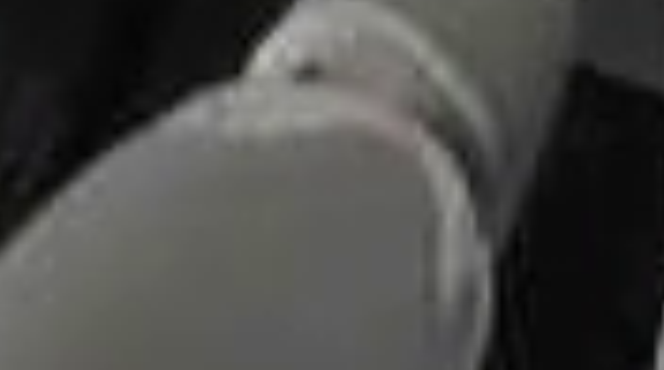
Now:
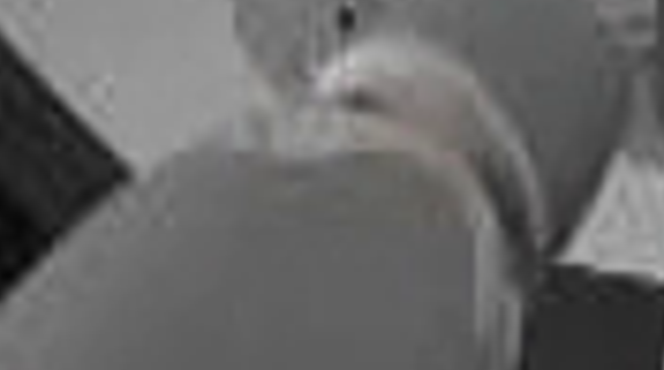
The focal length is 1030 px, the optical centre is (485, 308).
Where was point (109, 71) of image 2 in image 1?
out of view
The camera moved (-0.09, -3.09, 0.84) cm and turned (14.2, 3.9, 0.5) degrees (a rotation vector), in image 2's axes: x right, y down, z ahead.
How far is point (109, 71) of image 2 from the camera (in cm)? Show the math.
Match in image 1: out of view, so can't triangulate
Estimated depth ≈ 31.8 cm
